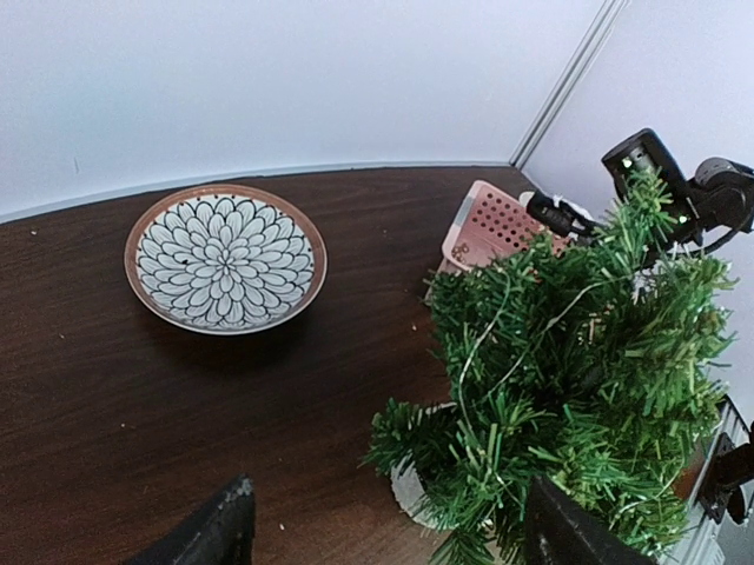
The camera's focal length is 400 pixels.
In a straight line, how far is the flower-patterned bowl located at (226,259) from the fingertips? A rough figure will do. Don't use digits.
thirty-six centimetres
